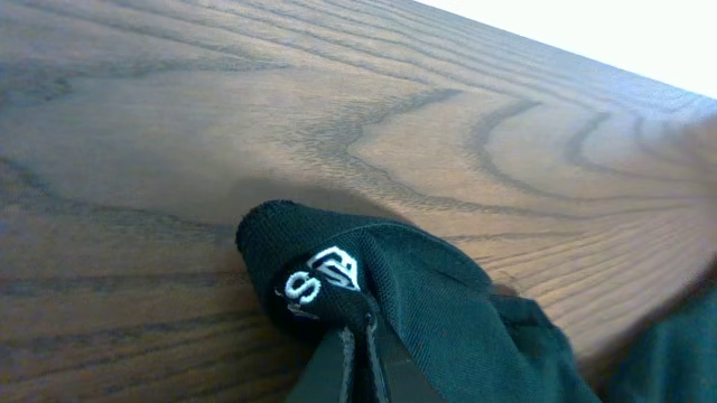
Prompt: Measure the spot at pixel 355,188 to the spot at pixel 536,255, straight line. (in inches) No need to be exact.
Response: 5 in

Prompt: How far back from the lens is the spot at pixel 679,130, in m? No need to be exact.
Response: 0.43 m

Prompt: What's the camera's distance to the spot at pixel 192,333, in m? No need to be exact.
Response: 0.10 m

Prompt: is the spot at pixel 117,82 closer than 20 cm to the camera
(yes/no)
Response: yes

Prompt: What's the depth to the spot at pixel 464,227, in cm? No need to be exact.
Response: 18 cm

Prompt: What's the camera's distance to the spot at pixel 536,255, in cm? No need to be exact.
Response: 20 cm

